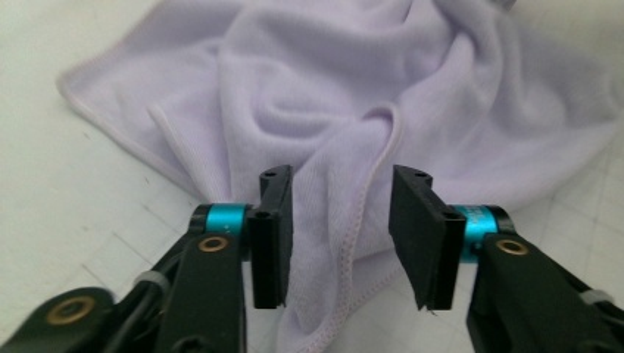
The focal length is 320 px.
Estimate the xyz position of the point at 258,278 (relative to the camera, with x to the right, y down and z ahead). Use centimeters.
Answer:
(-1.3, 2.5, 7.7)

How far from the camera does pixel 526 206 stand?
183 millimetres

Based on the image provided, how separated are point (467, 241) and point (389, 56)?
15.2 centimetres

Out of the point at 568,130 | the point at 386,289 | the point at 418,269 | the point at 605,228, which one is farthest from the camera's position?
the point at 568,130

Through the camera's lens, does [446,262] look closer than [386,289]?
Yes

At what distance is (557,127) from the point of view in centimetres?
20.3

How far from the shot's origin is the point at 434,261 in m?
0.076

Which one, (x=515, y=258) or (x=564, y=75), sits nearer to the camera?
(x=515, y=258)

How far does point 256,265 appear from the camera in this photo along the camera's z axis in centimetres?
7.6

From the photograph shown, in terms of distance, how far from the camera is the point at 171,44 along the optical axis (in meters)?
0.236

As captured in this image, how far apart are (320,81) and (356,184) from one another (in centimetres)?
8.8

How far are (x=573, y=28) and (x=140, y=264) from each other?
1.238 ft

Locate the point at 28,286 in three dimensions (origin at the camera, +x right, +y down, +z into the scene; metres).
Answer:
(-0.136, 0.052, 0.152)

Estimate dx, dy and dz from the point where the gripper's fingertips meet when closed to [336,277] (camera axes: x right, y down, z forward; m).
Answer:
(0.000, 0.034, 0.018)

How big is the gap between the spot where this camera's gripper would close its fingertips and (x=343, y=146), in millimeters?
53

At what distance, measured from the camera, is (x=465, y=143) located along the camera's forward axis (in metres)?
0.194

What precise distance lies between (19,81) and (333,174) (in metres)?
0.235

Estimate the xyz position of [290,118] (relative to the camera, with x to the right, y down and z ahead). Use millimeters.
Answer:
(-12, -33, 180)

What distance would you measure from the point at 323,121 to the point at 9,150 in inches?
7.48

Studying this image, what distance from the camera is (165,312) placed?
0.051 m

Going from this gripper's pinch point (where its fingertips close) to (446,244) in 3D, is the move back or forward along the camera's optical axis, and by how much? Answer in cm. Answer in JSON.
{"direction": "back", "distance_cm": 4.0}

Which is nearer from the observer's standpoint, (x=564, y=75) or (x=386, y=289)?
(x=386, y=289)

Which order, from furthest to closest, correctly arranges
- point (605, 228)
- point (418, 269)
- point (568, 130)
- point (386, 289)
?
point (568, 130)
point (605, 228)
point (386, 289)
point (418, 269)

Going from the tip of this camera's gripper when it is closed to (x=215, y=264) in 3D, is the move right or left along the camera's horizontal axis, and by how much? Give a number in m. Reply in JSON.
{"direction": "left", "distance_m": 0.028}

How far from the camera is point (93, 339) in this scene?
49 mm

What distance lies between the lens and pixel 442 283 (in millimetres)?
76

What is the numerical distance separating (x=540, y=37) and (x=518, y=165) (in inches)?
3.83
